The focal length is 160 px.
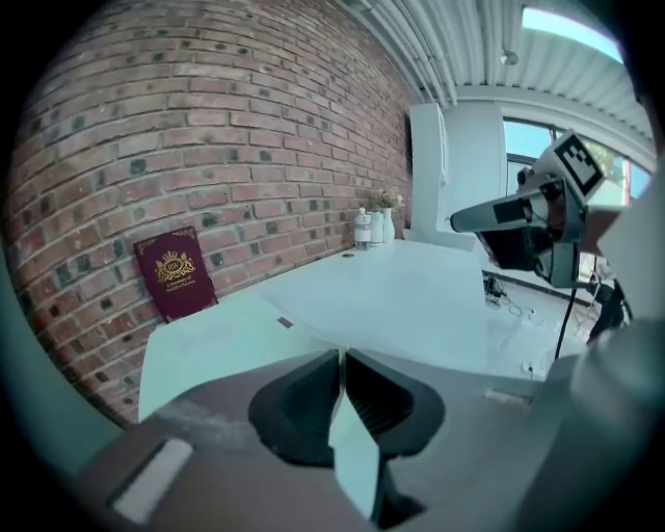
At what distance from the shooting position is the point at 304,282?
491 mm

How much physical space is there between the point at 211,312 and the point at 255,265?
0.198 meters

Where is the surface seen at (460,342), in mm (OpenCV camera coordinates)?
(239, 143, 239)

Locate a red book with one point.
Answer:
(174,272)

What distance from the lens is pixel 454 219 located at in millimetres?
148

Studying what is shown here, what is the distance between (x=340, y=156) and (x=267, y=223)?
46.8cm

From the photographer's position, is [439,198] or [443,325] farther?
[439,198]

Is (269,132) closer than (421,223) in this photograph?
Yes

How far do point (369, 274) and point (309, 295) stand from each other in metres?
0.218

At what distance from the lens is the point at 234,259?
1.381ft

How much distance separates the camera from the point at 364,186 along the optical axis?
0.812 m

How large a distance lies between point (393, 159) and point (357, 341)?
126.4 centimetres

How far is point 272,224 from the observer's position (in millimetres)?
491

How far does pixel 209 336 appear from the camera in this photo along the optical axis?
0.840ft

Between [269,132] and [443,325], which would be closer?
[443,325]

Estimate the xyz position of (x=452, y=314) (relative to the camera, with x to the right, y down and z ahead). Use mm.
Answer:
(272, 108, 312)

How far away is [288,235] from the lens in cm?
54.5

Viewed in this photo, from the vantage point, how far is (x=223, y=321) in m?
0.300
